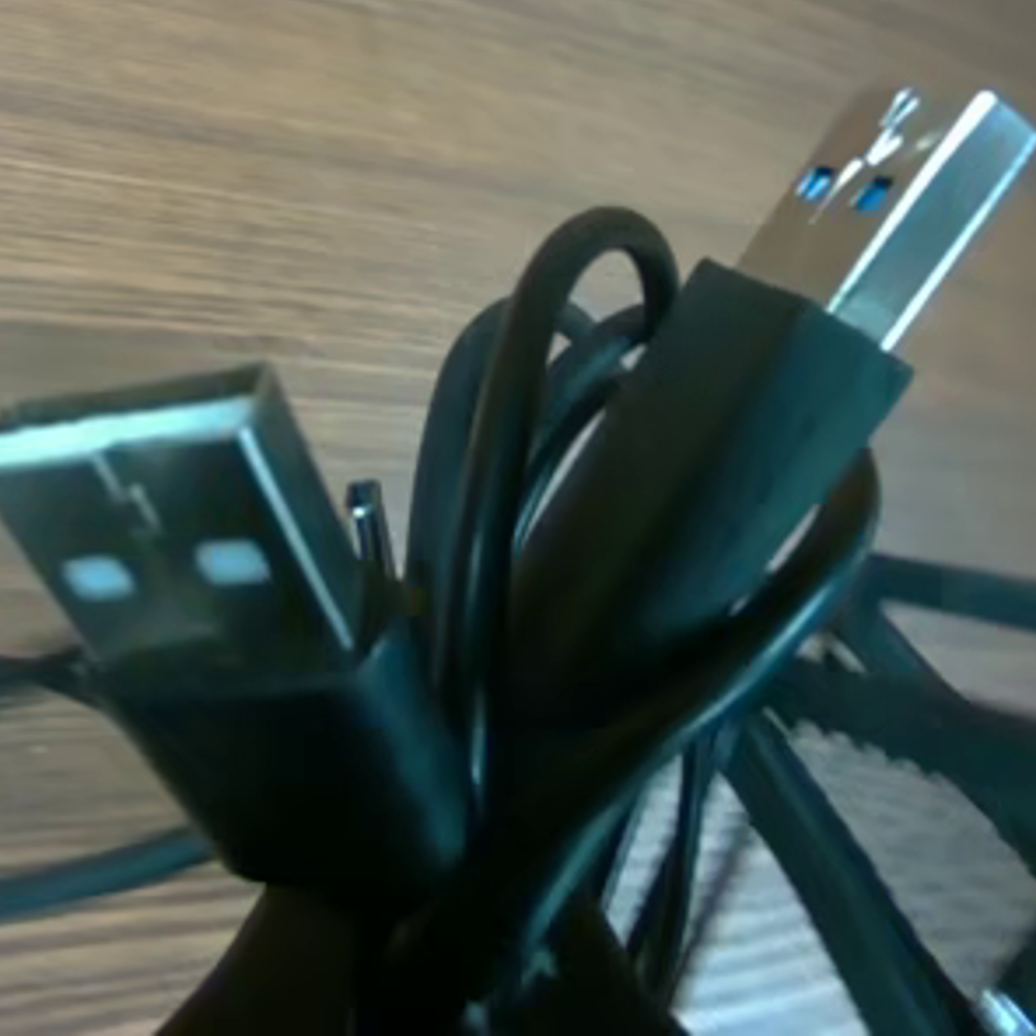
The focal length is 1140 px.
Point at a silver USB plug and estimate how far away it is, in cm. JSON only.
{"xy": [152, 491], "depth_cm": 6.4}
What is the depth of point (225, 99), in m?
0.309
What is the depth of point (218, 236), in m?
0.302
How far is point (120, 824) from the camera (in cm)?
27.1
